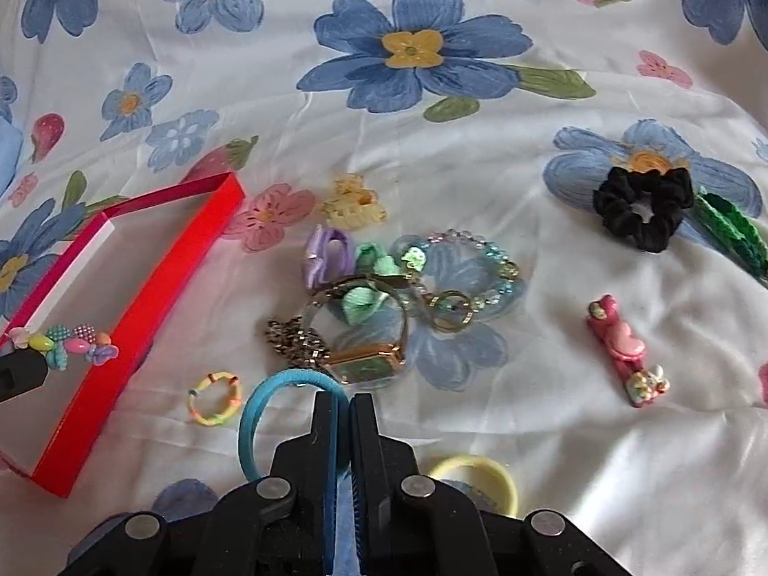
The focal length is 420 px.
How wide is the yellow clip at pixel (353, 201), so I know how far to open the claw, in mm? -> It measures about 39 mm.
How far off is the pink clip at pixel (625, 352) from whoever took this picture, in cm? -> 16.3 cm.
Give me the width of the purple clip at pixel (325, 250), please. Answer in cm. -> It measures about 3.1 cm.
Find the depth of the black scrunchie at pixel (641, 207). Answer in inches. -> The depth is 8.4 in.
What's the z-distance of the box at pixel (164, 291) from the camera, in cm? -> I'd estimate 27.8 cm.
